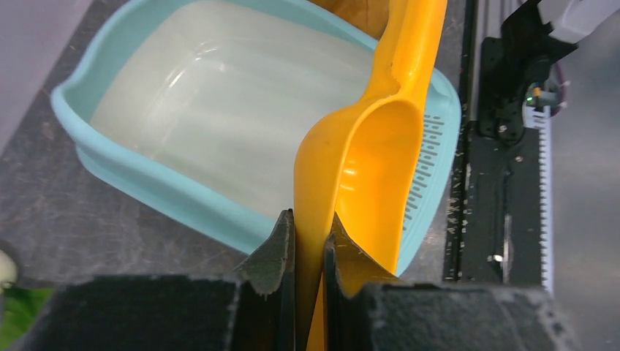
Q1. Which is farther away in this picture, the point at (42, 37) or the point at (572, 321)?
A1. point at (42, 37)

Q2. Looking at this photo, is the point at (199, 210) farther from the camera than the point at (169, 289)?
A2. Yes.

Q3. Measure how far the point at (493, 124) and the point at (169, 289) are from each other. Report lengths in inches. Leave out the unit.
A3. 22.6

Q4. Is the point at (591, 254) out past 10 in from the camera?
A4. Yes.

Q5. what is distance of the point at (1, 229) to the camera
Report lengths in inches. Leave out the unit.
A5. 18.1

Q6. The point at (591, 254) is how far from the point at (572, 321), in inches? Leave out the unit.
A6. 4.0

Q7. Straight-line distance, the point at (199, 210) to the point at (42, 37), in inches? Leave out the unit.
A7. 19.0

Q8. How far off is the point at (493, 124) from whoever took this picture, in inches? Leave out the unit.
A8. 20.1

